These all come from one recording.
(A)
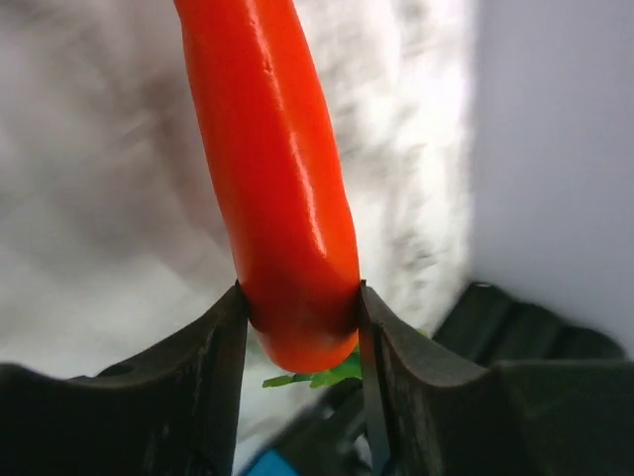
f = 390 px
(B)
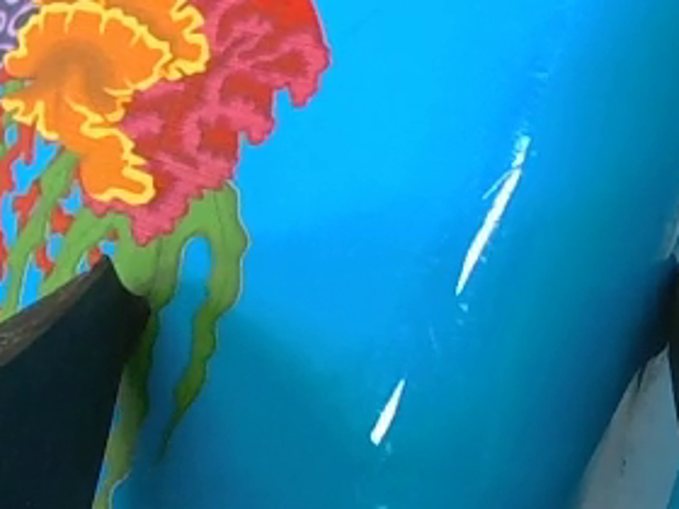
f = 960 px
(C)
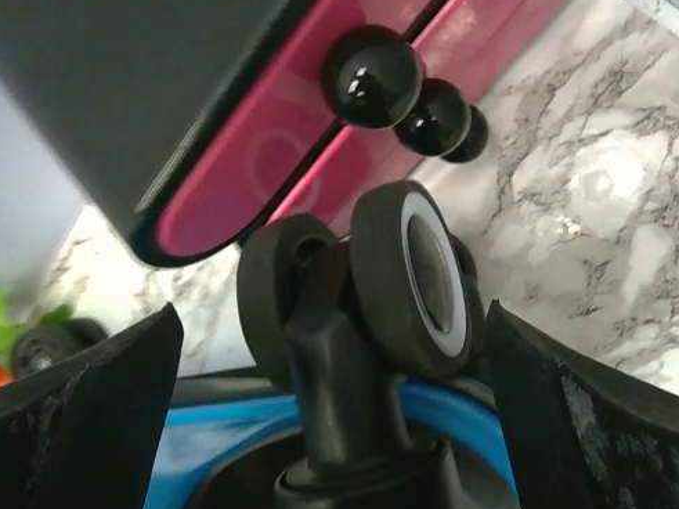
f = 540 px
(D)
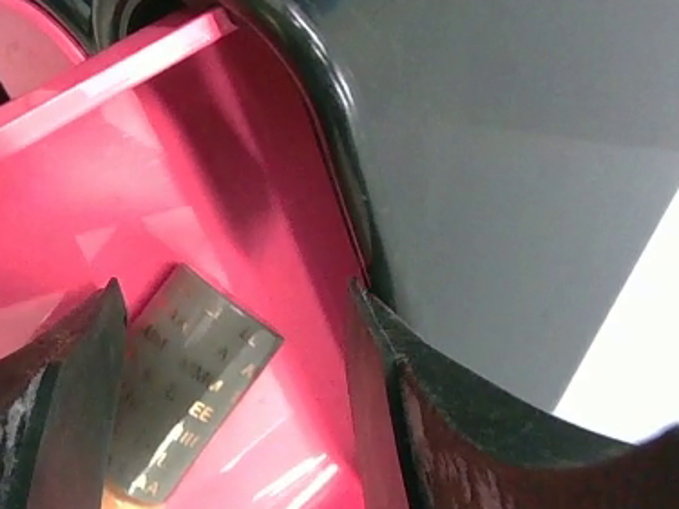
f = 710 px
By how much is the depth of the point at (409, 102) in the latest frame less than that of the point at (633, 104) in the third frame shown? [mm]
136 mm.
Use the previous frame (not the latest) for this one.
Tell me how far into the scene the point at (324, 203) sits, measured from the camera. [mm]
Around 245 mm.
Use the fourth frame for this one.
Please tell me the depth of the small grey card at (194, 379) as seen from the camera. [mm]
Around 148 mm.
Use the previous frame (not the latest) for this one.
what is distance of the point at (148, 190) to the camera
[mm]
Around 164 mm.
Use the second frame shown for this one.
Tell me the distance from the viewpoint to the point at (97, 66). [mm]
Around 158 mm.
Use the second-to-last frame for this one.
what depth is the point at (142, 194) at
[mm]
Around 165 mm.
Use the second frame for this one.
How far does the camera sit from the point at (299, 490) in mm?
Around 127 mm.
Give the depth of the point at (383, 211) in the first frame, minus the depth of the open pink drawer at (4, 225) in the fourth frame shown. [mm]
145 mm.
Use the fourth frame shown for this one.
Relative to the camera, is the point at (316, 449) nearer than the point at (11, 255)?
No.
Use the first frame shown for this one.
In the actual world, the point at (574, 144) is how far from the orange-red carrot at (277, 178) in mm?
Around 289 mm.
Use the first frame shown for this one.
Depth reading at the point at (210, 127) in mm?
Around 112 mm.
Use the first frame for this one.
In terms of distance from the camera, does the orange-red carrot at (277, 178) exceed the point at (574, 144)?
No.
